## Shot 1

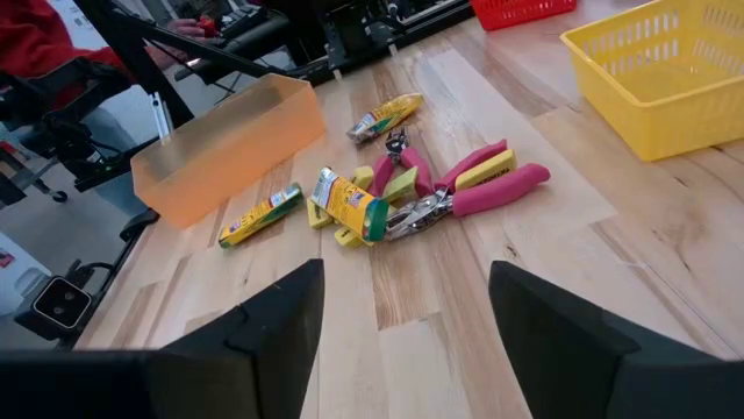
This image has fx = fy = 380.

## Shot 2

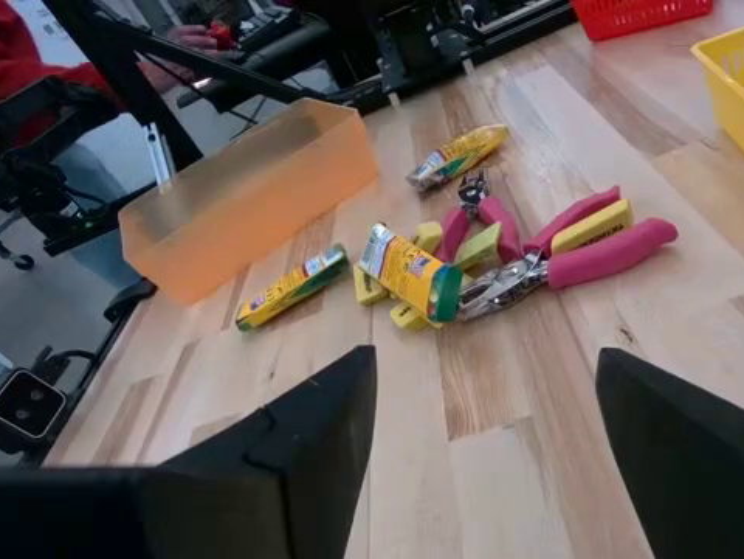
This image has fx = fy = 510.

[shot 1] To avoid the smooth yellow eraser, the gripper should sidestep left.
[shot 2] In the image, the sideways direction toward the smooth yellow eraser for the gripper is right.
